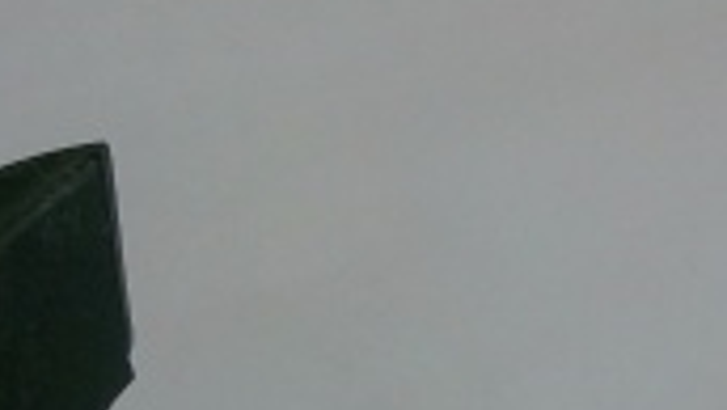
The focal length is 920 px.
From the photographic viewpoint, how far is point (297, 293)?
25.0cm

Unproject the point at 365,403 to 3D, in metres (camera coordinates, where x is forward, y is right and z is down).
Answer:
(0.223, 0.001, 0.047)

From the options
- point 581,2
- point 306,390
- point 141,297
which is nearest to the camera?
point 306,390

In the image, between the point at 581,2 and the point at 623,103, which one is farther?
the point at 581,2

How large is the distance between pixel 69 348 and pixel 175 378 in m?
0.151

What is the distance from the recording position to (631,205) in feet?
0.866

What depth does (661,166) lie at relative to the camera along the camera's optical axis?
27.5 cm

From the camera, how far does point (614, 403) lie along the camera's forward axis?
0.710ft

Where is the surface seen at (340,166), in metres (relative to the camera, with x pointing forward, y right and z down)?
(0.286, -0.006, -0.012)

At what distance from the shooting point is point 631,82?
0.308 meters

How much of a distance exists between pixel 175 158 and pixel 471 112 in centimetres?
9.5

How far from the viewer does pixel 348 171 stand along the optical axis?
0.285 metres

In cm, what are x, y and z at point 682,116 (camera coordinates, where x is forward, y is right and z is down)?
(29.3, 10.6, -2.9)

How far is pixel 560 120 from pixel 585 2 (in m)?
0.076

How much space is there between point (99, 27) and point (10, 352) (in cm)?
29.6

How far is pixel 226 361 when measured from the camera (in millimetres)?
236

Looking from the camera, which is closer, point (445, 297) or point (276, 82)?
point (445, 297)

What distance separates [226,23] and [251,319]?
14.6 cm

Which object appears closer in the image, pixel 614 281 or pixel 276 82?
pixel 614 281

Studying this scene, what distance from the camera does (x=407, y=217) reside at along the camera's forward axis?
267mm

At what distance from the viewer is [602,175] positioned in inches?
10.84

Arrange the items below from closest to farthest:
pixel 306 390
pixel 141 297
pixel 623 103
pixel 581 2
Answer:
pixel 306 390, pixel 141 297, pixel 623 103, pixel 581 2

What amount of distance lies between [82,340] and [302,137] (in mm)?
213
